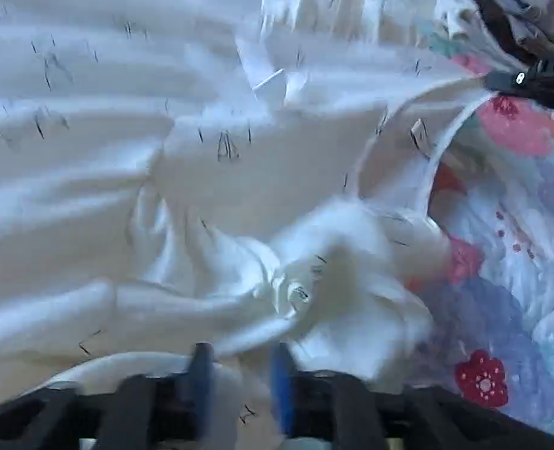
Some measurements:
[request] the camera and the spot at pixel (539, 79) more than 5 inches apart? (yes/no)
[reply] yes
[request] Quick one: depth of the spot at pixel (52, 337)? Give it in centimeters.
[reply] 14.8 centimeters
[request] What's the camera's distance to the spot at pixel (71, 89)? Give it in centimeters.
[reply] 23.0 centimeters
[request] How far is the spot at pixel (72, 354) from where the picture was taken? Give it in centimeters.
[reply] 15.1 centimeters
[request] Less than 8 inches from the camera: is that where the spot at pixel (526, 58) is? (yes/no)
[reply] no
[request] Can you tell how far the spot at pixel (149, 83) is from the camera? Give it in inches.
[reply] 10.1 inches
